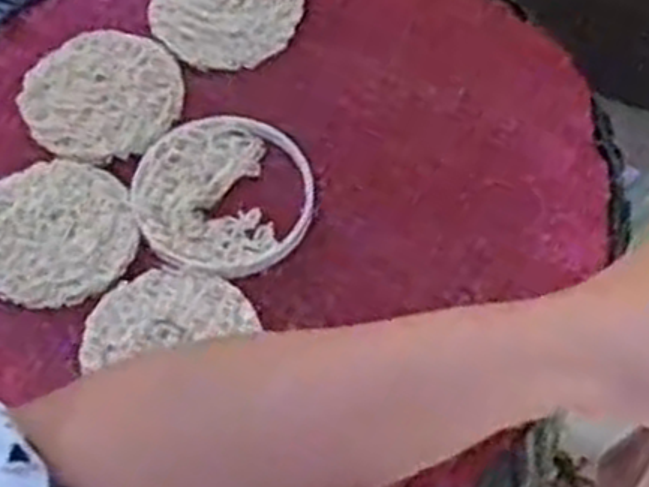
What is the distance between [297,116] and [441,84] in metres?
0.08

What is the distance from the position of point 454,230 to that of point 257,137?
0.364 ft

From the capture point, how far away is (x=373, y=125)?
1.938 ft

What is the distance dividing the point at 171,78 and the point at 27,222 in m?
0.11

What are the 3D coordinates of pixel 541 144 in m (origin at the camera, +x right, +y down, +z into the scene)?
(0.111, -0.051, 0.582)

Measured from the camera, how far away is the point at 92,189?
0.57 meters

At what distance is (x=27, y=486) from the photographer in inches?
14.03

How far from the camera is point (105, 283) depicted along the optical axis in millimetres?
539

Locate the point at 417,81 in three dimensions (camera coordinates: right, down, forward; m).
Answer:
(0.049, -0.086, 0.602)

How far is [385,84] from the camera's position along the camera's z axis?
23.70 inches

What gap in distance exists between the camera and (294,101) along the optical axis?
1.969ft

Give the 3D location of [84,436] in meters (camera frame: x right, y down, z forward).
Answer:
(-0.079, 0.063, 0.376)

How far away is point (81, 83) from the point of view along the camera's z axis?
1.940 ft

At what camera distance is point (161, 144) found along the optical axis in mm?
576

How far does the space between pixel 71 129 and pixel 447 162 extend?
0.19 metres

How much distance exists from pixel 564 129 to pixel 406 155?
0.08 m

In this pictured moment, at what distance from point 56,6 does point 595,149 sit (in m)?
0.30

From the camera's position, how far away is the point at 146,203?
1.840ft
